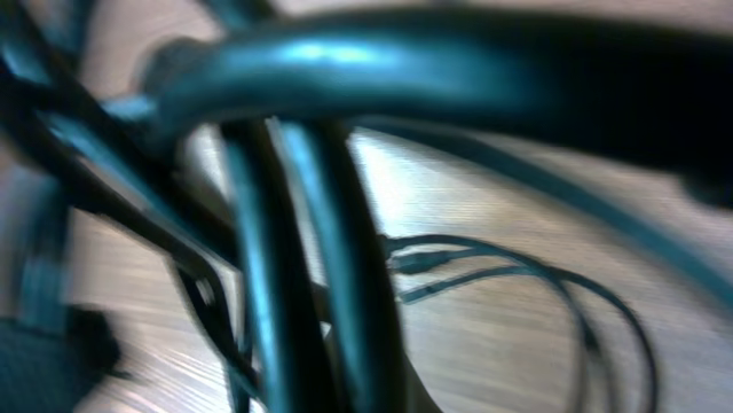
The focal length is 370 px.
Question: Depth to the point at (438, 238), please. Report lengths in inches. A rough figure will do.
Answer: About 12 in.

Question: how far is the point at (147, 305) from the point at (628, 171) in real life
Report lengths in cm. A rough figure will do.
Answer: About 52 cm.

